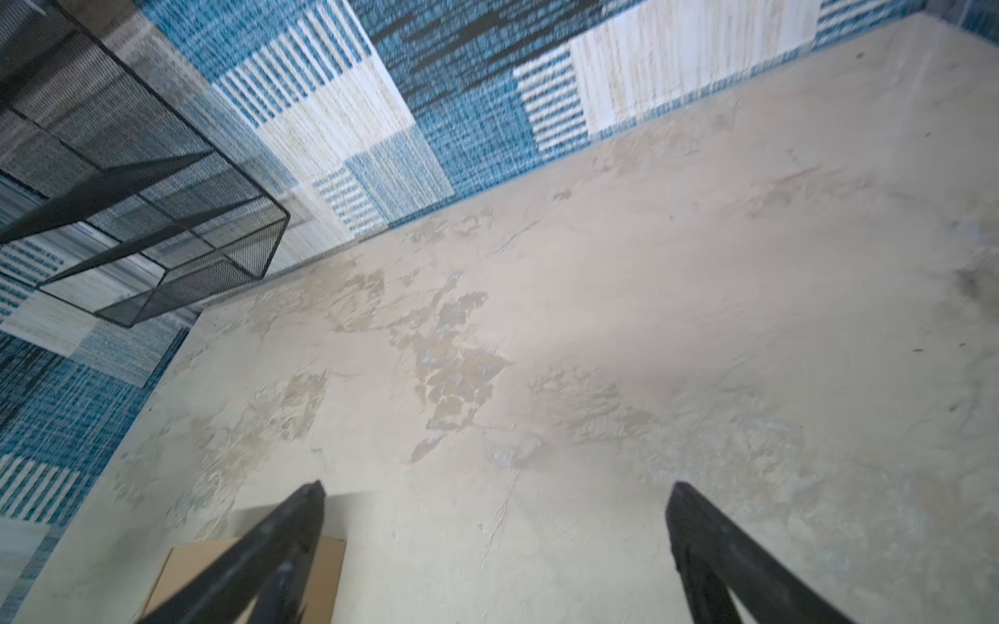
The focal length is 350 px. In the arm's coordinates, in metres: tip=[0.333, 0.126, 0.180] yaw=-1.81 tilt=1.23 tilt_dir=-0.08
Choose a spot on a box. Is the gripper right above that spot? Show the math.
Box: at (189, 557)
Where the gripper would land: (606, 578)
Gap right in the picture: about -0.331 m
Gap up in the picture: about 0.026 m
Picture right, in the arm's axes = (cos(yaw), sin(yaw)) = (cos(-1.81), sin(-1.81)) = (-0.237, -0.972)
Picture up, in the arm's axes = (-sin(yaw), cos(yaw)) = (0.972, -0.237)
Move = gap right * picture right + gap up * picture up = -0.331 * (-0.237, -0.972) + 0.026 * (0.972, -0.237) = (0.104, 0.316) m
New position = tip + move = (0.333, 0.126) + (0.104, 0.316) = (0.437, 0.442) m
Length of the move = sqrt(0.104^2 + 0.316^2) = 0.333 m
Lined up (within 0.02 m)? 0.333 >= 0.02, so no
